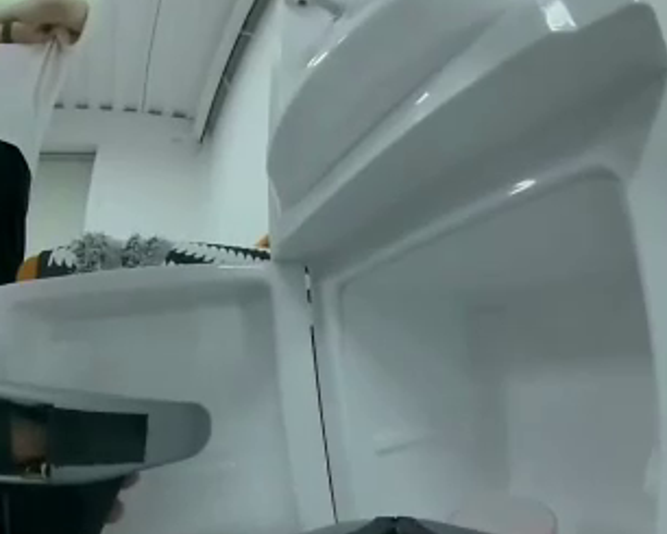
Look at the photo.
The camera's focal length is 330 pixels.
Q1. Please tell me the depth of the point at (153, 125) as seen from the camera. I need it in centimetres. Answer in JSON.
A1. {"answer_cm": 322.2}

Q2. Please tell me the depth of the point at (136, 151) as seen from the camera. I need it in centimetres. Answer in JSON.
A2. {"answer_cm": 308.5}

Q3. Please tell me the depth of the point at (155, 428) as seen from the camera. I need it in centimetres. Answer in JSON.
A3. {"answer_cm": 12.5}

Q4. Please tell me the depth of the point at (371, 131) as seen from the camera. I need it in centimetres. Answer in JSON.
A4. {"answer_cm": 17.7}

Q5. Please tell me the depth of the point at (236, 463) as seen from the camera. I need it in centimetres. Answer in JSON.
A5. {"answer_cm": 26.6}

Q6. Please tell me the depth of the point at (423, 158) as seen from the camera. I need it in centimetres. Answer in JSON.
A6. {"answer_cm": 16.8}

